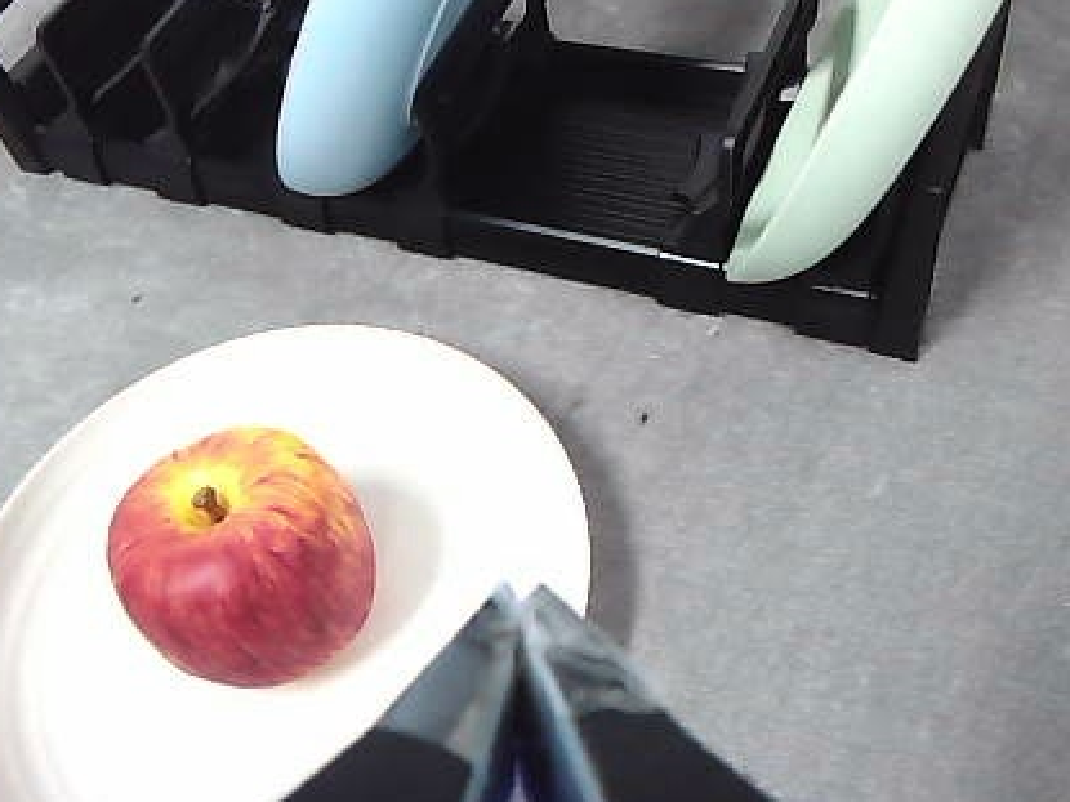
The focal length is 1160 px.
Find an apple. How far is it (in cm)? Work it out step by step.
Pixel: (238, 550)
Opposite edges: (186, 446), (301, 674)
Apparent size = √((301 - 186)² + (674 - 446)²) = 255 px
Actual size ≈ 7.4 cm
Depth = focal length · actual size / apparent size = 1160 · 7.4 / 255 = 33.7 cm
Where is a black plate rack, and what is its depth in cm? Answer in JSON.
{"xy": [594, 163], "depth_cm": 47.1}
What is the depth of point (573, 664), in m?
0.108
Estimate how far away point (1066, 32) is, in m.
0.474
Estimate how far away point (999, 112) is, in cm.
45.4
